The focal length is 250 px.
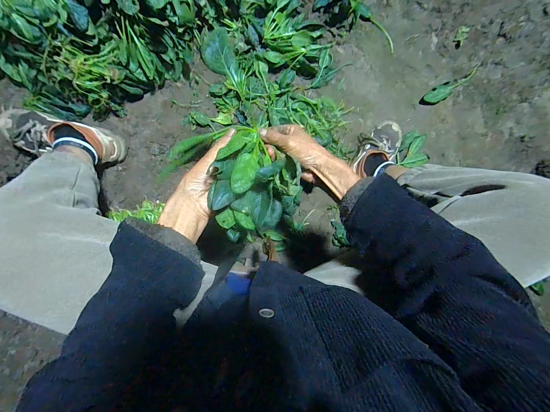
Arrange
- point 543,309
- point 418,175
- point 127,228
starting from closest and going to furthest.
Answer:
point 127,228
point 418,175
point 543,309

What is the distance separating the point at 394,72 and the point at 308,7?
32.4cm

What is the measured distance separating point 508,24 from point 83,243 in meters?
1.226

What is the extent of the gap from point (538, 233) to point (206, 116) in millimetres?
680

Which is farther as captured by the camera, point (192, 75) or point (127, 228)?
point (192, 75)

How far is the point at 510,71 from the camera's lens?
76.3 cm

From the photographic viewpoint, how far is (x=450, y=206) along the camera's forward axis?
363mm

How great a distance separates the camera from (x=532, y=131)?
2.582ft

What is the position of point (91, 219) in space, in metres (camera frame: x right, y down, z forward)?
(-0.258, 0.019, 0.349)

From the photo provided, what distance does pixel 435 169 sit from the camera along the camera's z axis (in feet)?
1.541

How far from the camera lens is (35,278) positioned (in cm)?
28.6

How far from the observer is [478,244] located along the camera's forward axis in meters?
0.273

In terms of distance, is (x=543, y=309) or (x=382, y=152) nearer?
(x=382, y=152)

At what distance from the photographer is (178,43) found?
2.024 feet

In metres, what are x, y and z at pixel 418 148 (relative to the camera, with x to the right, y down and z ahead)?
(0.418, -0.169, 0.726)

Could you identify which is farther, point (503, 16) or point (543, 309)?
point (543, 309)

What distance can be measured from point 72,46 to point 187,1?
0.924ft

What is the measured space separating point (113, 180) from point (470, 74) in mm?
1090

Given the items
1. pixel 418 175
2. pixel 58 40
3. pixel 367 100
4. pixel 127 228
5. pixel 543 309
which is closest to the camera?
pixel 127 228

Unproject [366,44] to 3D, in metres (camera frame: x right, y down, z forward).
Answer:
(0.277, -0.490, 0.753)

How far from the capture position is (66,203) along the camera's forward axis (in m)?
0.352

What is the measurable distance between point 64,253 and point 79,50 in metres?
0.543

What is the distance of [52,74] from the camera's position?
566 mm
